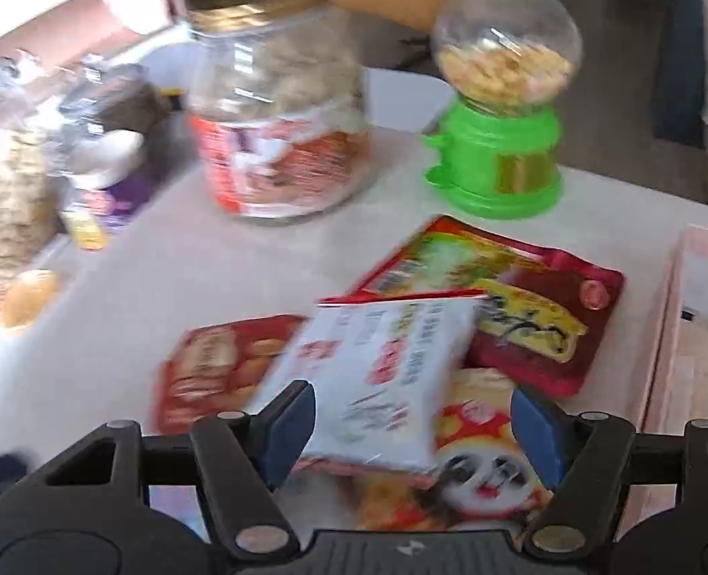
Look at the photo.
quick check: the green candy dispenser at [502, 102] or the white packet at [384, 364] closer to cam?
the white packet
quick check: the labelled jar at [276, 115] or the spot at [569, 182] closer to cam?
the labelled jar at [276, 115]
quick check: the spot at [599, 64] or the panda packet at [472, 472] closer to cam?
the panda packet at [472, 472]
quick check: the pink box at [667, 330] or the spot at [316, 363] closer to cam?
the pink box at [667, 330]
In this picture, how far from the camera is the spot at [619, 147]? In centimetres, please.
127.3cm
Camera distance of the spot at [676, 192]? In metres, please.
1.107m
